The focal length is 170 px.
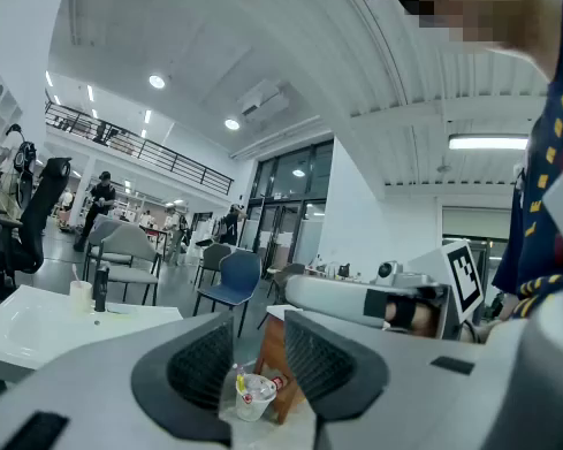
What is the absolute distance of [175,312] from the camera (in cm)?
64.9

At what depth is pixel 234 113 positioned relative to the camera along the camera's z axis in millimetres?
5191

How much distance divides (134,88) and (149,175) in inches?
114.72

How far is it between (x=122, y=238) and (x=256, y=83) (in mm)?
5163

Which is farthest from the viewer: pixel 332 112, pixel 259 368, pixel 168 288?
pixel 168 288

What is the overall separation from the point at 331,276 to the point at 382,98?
2481 mm

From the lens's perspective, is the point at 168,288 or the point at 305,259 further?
the point at 305,259

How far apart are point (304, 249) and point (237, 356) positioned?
3.358 meters

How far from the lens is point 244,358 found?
1.143m

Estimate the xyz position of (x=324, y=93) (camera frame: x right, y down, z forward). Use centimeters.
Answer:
(41.4, -118.7, 136.4)

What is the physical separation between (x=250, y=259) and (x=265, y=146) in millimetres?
5247

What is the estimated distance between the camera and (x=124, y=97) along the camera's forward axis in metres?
3.339

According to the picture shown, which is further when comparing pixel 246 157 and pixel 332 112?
pixel 246 157

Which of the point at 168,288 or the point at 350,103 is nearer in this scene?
the point at 350,103

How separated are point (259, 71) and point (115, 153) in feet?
15.401

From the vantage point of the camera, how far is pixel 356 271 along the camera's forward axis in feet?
9.189

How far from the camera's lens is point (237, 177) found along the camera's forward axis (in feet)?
21.700

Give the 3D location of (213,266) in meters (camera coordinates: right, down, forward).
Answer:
(-0.975, 0.606, 2.347)

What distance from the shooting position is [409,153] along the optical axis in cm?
205.9

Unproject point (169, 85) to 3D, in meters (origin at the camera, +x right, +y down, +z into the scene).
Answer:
(-3.405, -4.526, 3.966)

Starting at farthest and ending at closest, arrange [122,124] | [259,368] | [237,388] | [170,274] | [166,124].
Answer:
[166,124] > [122,124] > [170,274] > [259,368] > [237,388]

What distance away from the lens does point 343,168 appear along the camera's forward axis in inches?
150.30

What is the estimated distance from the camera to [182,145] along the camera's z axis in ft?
17.102
